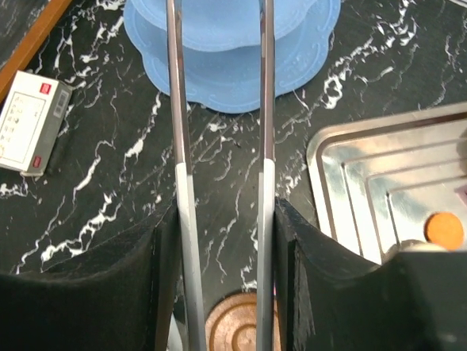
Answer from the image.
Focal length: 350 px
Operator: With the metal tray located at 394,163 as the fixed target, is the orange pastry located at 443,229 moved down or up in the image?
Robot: up
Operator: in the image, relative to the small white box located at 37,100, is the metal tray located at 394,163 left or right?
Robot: right
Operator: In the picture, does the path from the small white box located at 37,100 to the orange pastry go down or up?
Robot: down
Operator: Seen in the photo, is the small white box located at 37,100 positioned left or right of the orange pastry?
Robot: left
